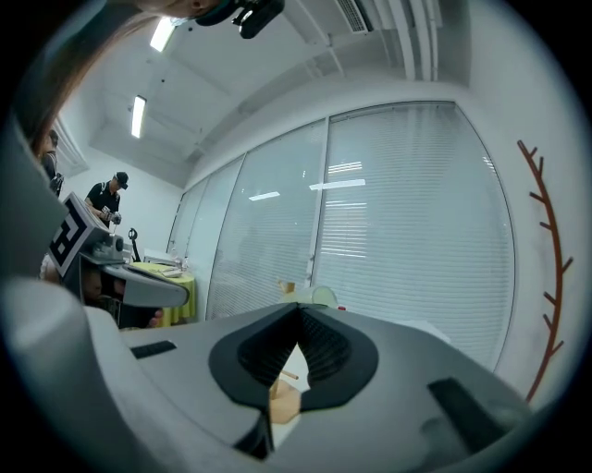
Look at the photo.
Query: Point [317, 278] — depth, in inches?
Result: The depth is 28.1 inches.
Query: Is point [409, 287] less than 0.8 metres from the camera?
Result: yep
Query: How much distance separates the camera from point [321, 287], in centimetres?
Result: Depth: 20.7 centimetres.
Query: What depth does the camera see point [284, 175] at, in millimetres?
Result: 1052 millimetres, roughly.
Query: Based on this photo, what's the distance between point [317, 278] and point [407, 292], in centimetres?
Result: approx 43.2 centimetres
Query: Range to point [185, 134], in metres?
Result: About 2.195 metres.
